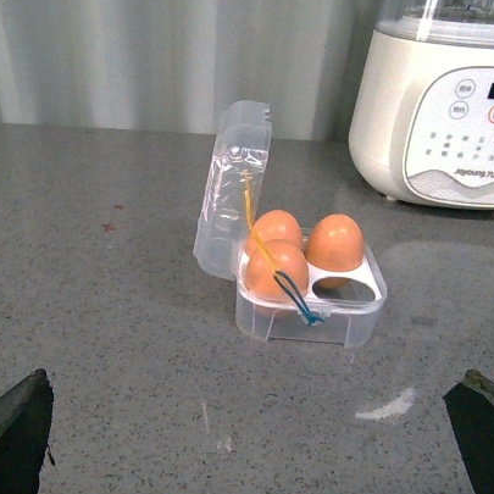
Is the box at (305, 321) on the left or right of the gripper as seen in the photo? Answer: Hmm, right.
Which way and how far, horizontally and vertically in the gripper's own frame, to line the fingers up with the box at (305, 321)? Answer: You'd move 2.1in right and 4.1in down.
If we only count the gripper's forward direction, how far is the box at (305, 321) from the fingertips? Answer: 7.0in from the fingertips.
